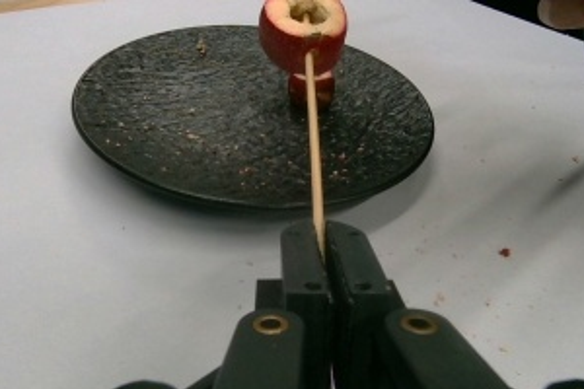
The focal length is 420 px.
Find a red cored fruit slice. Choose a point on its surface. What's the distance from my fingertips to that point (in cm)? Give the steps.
Where the fingertips would meet: pixel (312, 261), depth ~ 11.4 cm
Red cored fruit slice: pixel (292, 35), depth ~ 17.3 cm
Forward = object depth - fingertip depth = 17.3 - 11.4 = 5.9 cm
Right of the fingertips ~ -0.3 cm
Down from the fingertips ~ -8.9 cm
Distance = sqrt(forward**2 + right**2 + down**2) = sqrt(5.9**2 + (-0.3)**2 + (-8.9)**2) = 10.7 cm
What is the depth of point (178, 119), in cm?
24.5
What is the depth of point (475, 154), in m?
0.27
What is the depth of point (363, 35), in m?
0.40
